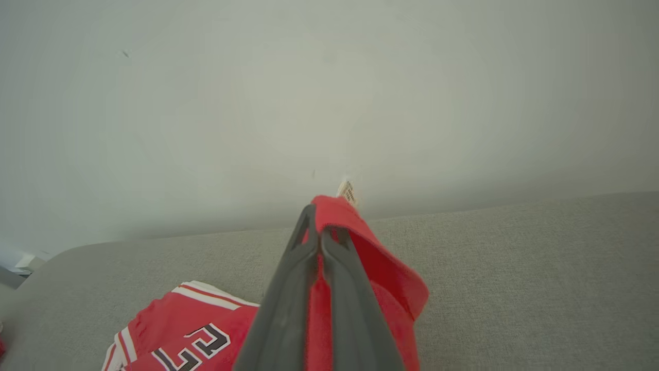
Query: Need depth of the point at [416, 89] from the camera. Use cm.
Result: The depth is 31.2 cm.
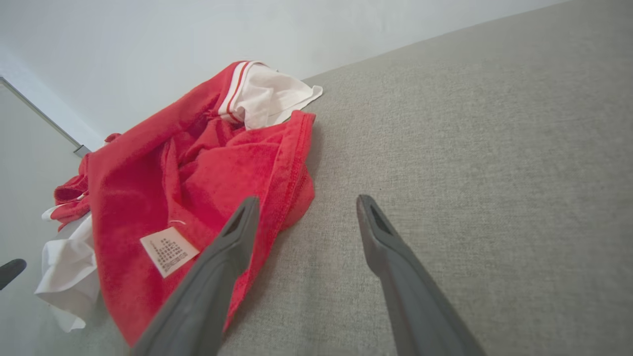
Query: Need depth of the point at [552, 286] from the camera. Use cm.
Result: The depth is 9.6 cm.
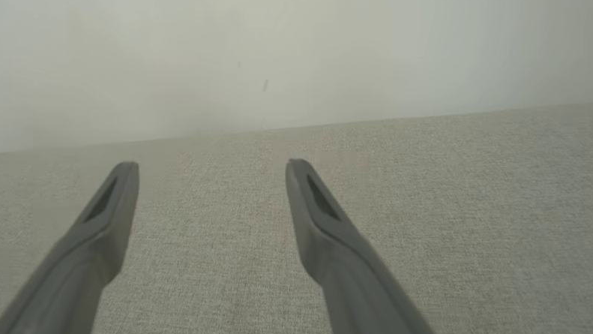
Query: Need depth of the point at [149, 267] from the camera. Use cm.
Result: The depth is 22.7 cm.
